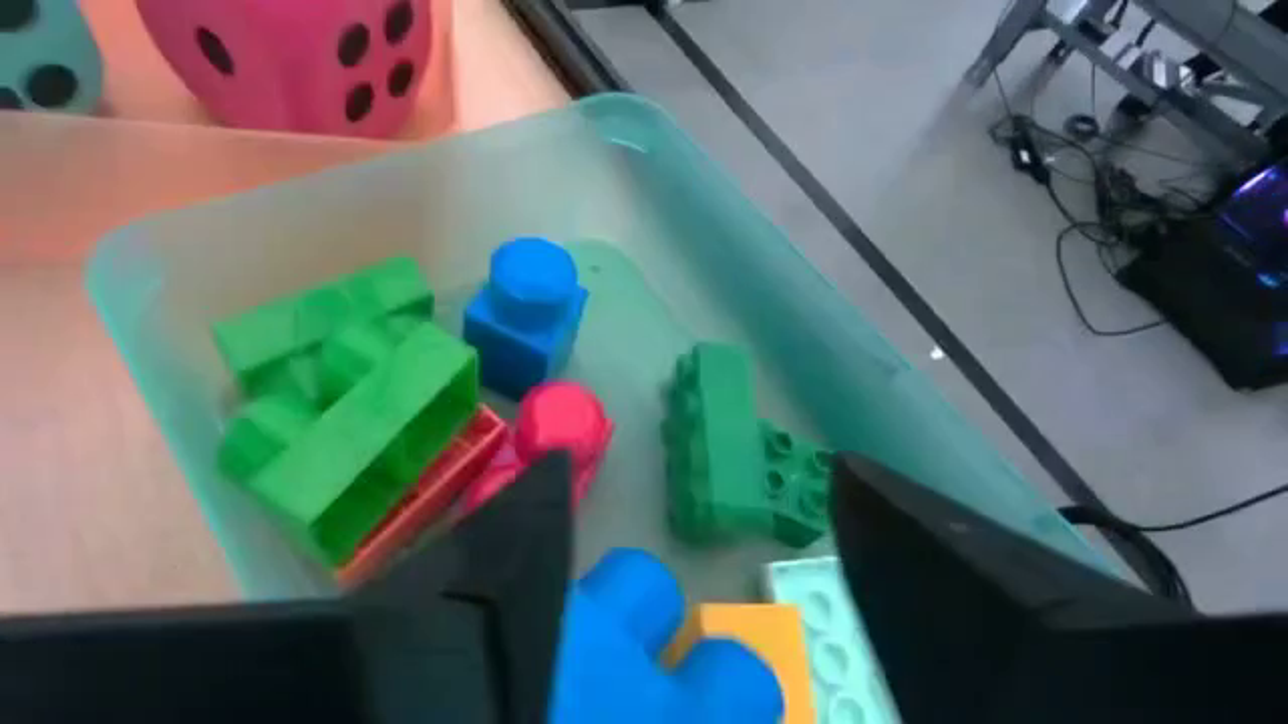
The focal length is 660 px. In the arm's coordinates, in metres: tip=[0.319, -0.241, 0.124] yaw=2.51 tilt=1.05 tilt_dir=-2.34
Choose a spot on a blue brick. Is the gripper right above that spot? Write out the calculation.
Blue brick: pixel (526, 308)
Where the gripper would land: (633, 594)
Offset right in the picture ~ -0.035 m
Offset up in the picture ~ 0.080 m
Picture right, in the arm's axes = (cos(yaw), sin(yaw)) = (cos(2.51), sin(2.51)) = (-0.807, 0.590)
Picture up, in the arm's axes = (-sin(yaw), cos(yaw)) = (-0.590, -0.807)
Move = offset right * picture right + offset up * picture up = -0.035 * (-0.807, 0.590) + 0.080 * (-0.590, -0.807) = (-0.019, -0.085) m
Target = tip + move = (0.319, -0.241) + (-0.019, -0.085) = (0.300, -0.326) m
Distance to move = sqrt((-0.019)**2 + (-0.085)**2) = 0.087 m
Lined up (within 0.02 m)? 0.087 >= 0.02, so no
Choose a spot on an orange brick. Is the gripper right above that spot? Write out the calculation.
Orange brick: pixel (761, 624)
Where the gripper would land: (633, 594)
Offset right in the picture ~ 0.040 m
Offset up in the picture ~ 0.002 m
Picture right, in the arm's axes = (cos(yaw), sin(yaw)) = (cos(2.51), sin(2.51)) = (-0.807, 0.590)
Picture up, in the arm's axes = (-sin(yaw), cos(yaw)) = (-0.590, -0.807)
Move = offset right * picture right + offset up * picture up = 0.040 * (-0.807, 0.590) + 0.002 * (-0.590, -0.807) = (-0.033, 0.022) m
Target = tip + move = (0.319, -0.241) + (-0.033, 0.022) = (0.286, -0.219) m
Distance to move = sqrt((-0.033)**2 + 0.022**2) = 0.040 m
Lined up (within 0.02 m)? 0.040 >= 0.02, so no
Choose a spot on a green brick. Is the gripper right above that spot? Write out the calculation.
Green brick: pixel (284, 328)
Where the gripper would land: (633, 594)
Offset right in the picture ~ -0.103 m
Offset up in the picture ~ 0.072 m
Picture right, in the arm's axes = (cos(yaw), sin(yaw)) = (cos(2.51), sin(2.51)) = (-0.807, 0.590)
Picture up, in the arm's axes = (-sin(yaw), cos(yaw)) = (-0.590, -0.807)
Move = offset right * picture right + offset up * picture up = -0.103 * (-0.807, 0.590) + 0.072 * (-0.590, -0.807) = (0.041, -0.119) m
Target = tip + move = (0.319, -0.241) + (0.041, -0.119) = (0.360, -0.360) m
Distance to move = sqrt(0.041**2 + (-0.119)**2) = 0.126 m
Lined up (within 0.02 m)? 0.126 >= 0.02, so no
